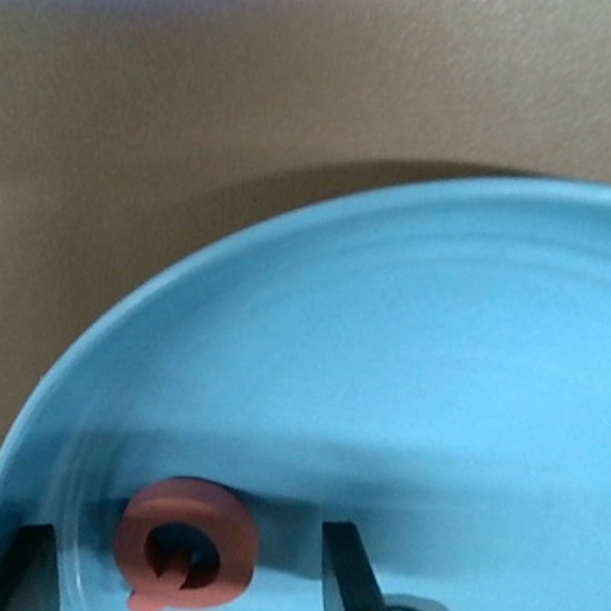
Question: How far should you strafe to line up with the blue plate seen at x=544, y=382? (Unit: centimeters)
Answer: 7.2 centimetres right

